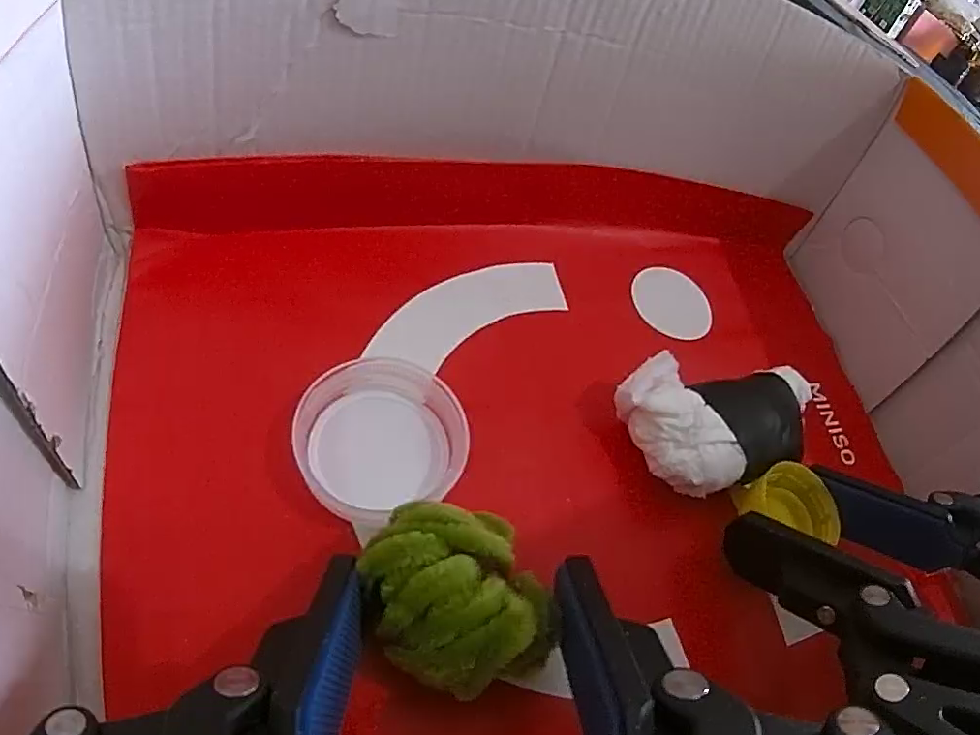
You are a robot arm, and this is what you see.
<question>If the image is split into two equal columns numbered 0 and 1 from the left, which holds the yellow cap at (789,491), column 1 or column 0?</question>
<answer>column 1</answer>
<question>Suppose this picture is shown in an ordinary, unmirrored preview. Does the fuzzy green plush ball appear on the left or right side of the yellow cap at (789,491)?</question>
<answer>left</answer>
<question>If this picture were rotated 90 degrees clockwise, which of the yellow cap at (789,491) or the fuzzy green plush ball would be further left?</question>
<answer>the fuzzy green plush ball</answer>
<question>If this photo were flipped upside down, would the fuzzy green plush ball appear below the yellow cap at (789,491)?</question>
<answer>no</answer>
